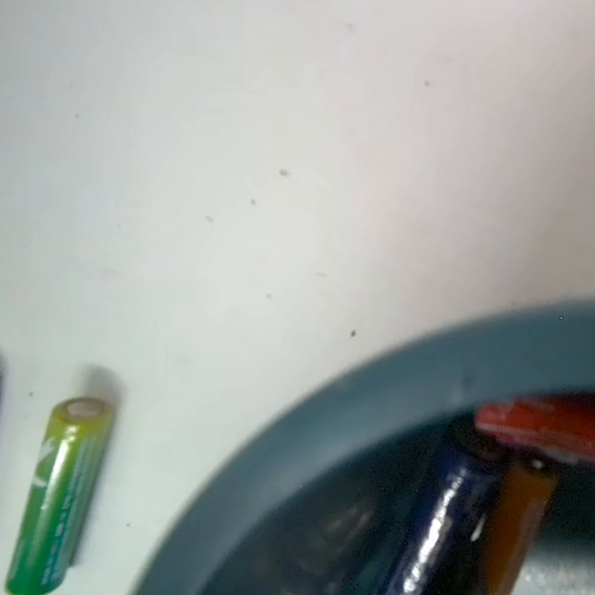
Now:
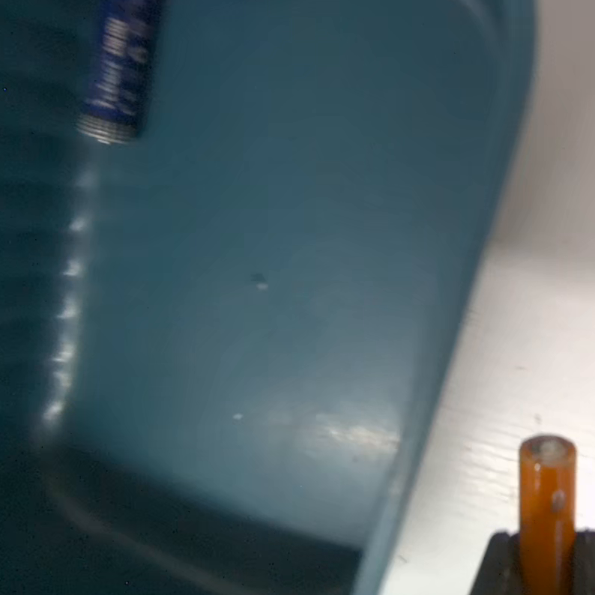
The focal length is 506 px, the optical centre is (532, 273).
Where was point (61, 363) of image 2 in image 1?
out of view
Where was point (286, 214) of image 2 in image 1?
out of view
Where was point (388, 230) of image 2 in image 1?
out of view
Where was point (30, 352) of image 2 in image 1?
out of view
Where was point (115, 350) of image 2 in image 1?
out of view
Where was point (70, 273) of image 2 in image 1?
out of view
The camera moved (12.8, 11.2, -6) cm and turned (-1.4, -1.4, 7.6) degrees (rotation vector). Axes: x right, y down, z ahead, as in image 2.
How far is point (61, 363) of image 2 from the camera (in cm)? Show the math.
Same point in image 1: out of view, so can't triangulate
Estimated depth ≈ 18.1 cm
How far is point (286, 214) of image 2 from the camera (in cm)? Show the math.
Same point in image 1: out of view, so can't triangulate
Estimated depth ≈ 16.7 cm
